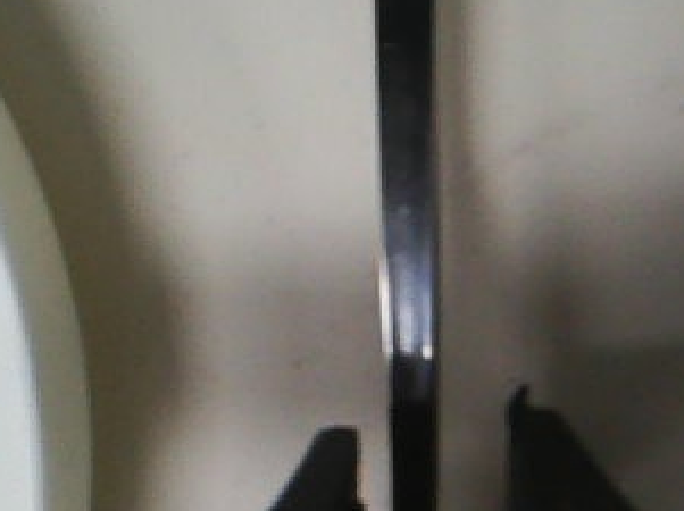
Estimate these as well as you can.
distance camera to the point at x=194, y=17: 0.133m
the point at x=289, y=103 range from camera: 0.130m
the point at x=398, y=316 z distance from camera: 0.129m
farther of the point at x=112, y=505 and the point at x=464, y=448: The point at x=112, y=505
